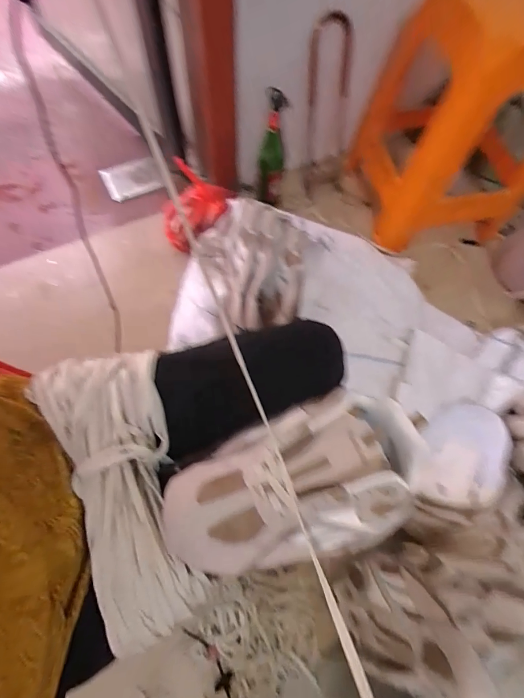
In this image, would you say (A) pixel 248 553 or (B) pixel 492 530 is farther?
(B) pixel 492 530

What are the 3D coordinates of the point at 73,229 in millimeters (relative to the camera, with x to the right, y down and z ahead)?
(-466, -294, 856)

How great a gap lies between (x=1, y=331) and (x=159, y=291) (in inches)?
14.46

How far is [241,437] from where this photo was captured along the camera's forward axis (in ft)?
1.242

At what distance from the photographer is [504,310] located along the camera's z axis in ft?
2.871

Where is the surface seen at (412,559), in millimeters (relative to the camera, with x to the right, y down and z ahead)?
(243, 339, 559)

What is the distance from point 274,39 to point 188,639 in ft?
3.222

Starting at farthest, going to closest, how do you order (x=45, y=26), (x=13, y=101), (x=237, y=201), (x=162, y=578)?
(x=13, y=101)
(x=45, y=26)
(x=237, y=201)
(x=162, y=578)

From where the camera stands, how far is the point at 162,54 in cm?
73.7

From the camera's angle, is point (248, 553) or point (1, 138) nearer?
point (248, 553)

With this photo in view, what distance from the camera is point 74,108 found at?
3.722 feet

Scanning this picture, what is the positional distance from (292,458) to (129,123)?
1059 mm

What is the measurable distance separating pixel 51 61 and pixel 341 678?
5.385 feet

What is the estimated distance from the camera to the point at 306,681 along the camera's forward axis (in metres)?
0.571

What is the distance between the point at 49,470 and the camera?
0.342 meters

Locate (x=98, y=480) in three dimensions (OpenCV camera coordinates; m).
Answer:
(-0.158, 0.128, 0.336)

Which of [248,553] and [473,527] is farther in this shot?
[473,527]

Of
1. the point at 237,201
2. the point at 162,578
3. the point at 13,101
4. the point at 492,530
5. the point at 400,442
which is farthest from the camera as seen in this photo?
the point at 13,101

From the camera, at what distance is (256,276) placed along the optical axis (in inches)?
25.63

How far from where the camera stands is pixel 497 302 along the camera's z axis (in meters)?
0.878

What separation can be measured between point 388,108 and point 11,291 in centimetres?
106.2

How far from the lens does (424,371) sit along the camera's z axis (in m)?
0.764

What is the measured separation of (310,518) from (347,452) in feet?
0.237
